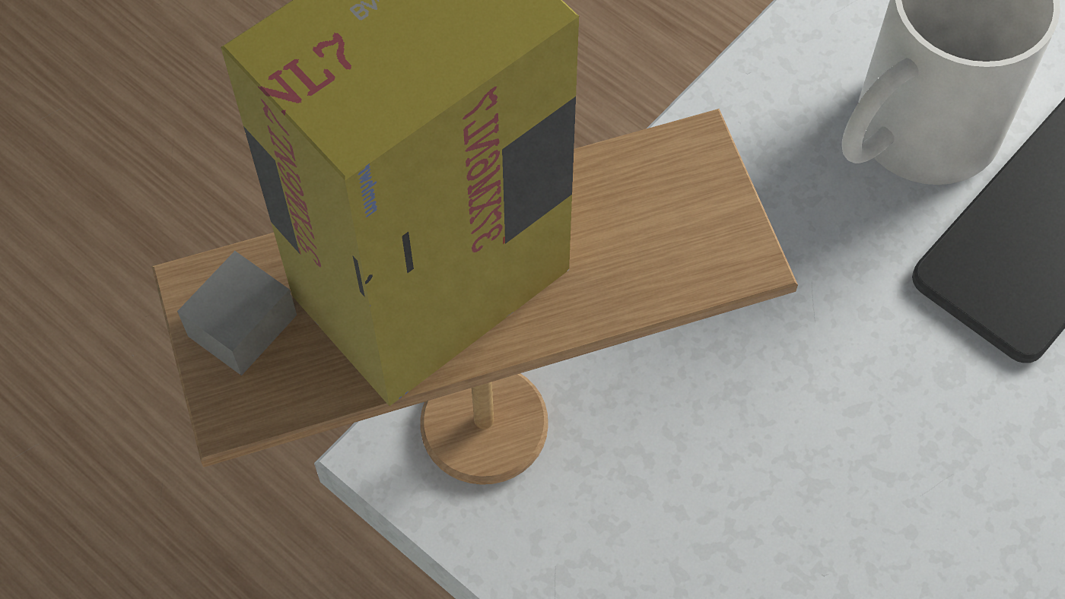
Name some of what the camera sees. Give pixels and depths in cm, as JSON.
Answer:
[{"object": "box", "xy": [412, 166], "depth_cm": 52.3}]

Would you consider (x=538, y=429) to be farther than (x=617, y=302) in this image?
Yes

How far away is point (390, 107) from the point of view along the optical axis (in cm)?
51.0

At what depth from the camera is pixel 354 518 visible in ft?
5.545

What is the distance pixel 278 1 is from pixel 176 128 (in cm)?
20.6

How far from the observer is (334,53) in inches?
20.44

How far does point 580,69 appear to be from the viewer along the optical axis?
1.936 m

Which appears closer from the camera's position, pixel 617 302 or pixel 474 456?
pixel 617 302

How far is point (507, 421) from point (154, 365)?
1.027 metres

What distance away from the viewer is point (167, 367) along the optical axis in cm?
176.6

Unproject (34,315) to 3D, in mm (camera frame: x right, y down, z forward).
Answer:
(-534, 17, 1794)

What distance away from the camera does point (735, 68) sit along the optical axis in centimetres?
91.9

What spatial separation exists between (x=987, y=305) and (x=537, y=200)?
33.1 cm

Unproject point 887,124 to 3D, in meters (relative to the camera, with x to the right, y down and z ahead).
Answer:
(0.183, -0.090, 0.862)

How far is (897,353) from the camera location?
2.759ft

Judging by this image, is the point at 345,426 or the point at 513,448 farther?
the point at 345,426

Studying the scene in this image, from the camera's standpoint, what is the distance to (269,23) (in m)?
0.524

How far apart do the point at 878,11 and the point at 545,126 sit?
0.426 meters
